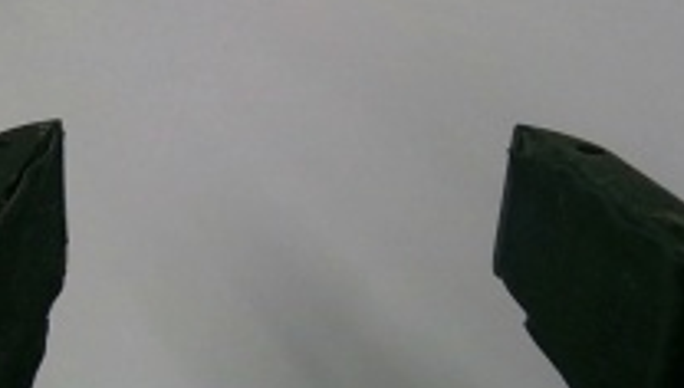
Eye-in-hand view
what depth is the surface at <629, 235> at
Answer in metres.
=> Approximately 0.081 metres.
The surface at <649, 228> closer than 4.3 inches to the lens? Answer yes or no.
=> Yes.
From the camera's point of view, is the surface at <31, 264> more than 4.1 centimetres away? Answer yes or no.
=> Yes.
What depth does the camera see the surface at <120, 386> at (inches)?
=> Approximately 6.9 inches.
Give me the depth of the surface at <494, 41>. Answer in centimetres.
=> Approximately 21.4 centimetres.
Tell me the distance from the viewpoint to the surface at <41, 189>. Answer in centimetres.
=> Approximately 8.3 centimetres.
